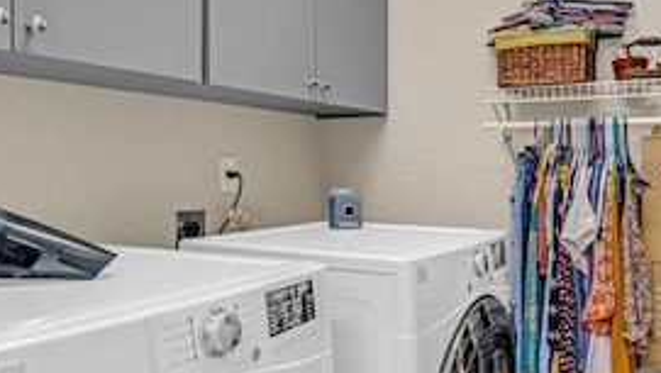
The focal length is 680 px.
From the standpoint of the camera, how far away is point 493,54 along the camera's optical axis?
234cm

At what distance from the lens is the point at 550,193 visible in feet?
6.44

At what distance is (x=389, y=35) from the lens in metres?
2.55

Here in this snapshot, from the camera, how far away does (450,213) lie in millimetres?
2447

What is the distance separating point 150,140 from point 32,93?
367 mm

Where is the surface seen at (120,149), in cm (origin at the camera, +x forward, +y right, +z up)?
(199, -57, 10)

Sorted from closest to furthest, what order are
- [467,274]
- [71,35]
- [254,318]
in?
[254,318] → [71,35] → [467,274]

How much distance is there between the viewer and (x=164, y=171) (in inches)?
83.1

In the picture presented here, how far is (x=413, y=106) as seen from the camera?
2509 mm

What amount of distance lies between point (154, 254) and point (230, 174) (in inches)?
29.1

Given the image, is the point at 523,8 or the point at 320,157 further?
the point at 320,157

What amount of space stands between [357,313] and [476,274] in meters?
0.44

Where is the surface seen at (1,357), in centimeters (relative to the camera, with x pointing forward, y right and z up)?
(81, -36, -19)

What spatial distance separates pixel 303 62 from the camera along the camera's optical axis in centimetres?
207

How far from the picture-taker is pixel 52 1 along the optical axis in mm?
1408

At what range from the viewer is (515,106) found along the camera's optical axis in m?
2.31

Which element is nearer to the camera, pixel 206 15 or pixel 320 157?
pixel 206 15

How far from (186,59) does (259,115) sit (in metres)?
0.77

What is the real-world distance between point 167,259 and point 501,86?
1.21 meters

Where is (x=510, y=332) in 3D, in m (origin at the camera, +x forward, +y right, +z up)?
(1.97, 0.55, -0.44)

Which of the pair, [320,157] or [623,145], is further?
[320,157]

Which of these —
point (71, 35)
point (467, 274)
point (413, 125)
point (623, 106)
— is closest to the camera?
point (71, 35)

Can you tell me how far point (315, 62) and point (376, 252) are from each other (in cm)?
76
